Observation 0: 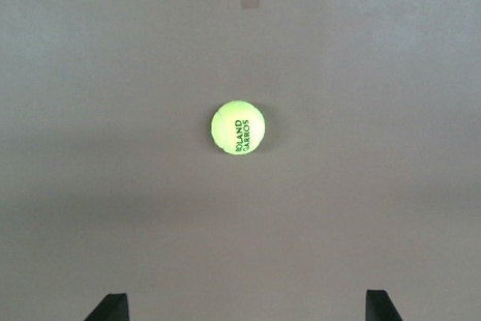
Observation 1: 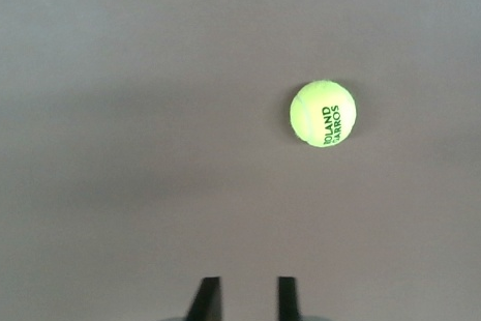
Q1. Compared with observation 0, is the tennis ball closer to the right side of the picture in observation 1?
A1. Yes.

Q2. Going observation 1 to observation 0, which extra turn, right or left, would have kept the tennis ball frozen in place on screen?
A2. Left.

